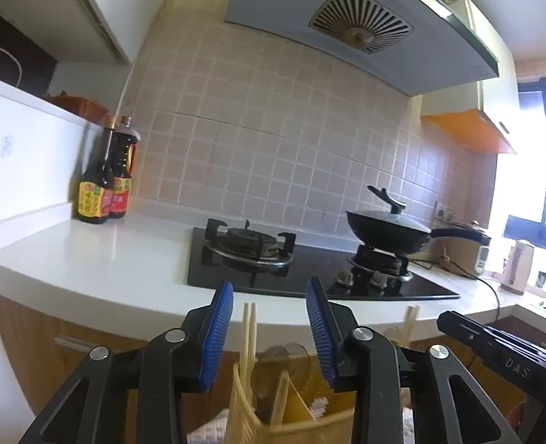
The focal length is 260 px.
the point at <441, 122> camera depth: 998 millimeters
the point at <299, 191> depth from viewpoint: 941 millimeters
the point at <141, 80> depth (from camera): 716 millimeters
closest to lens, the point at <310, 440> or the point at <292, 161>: The point at <310, 440>
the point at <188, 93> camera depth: 773 millimeters
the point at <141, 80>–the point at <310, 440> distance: 997 millimeters
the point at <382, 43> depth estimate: 714 millimeters
